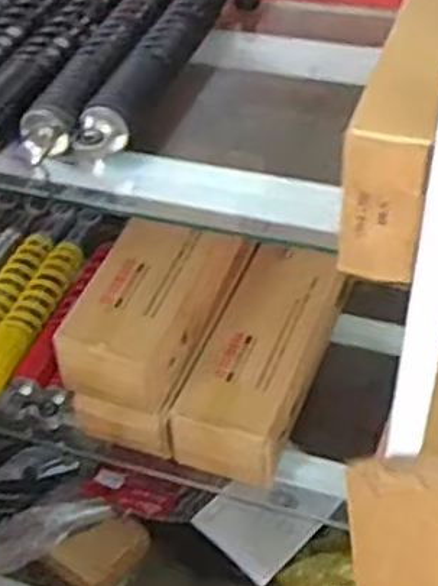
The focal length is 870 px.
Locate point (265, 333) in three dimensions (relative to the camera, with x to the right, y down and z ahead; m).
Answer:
(0.050, 0.044, 0.938)

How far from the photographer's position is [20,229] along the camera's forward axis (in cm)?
115.2

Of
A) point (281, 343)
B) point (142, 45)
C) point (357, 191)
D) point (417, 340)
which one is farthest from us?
point (281, 343)

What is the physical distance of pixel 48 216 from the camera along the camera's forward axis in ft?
3.829

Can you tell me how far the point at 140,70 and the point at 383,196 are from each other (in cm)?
30.3

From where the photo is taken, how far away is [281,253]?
1.007m

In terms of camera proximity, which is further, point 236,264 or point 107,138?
point 236,264

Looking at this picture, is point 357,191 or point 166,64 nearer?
point 357,191

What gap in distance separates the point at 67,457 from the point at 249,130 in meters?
0.570

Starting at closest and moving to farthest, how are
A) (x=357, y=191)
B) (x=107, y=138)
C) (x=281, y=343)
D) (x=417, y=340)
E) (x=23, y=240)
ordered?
(x=357, y=191) → (x=417, y=340) → (x=107, y=138) → (x=281, y=343) → (x=23, y=240)

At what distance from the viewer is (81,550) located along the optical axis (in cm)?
120.5

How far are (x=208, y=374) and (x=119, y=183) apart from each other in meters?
0.263

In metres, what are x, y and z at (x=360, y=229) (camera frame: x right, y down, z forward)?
(0.093, -0.042, 0.570)

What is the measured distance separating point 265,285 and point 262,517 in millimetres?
401

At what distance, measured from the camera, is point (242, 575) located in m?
1.209

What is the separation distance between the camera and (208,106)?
3.366ft

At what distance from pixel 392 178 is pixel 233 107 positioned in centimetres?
53.3

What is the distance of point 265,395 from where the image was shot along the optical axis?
2.887 ft

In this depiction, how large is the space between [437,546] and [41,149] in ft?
1.455

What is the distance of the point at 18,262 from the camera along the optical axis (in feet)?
3.638

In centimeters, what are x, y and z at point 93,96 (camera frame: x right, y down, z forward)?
(-10.4, -16.2, 71.6)

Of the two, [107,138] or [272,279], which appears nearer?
[107,138]

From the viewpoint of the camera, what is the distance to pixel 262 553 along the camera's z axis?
1197 millimetres
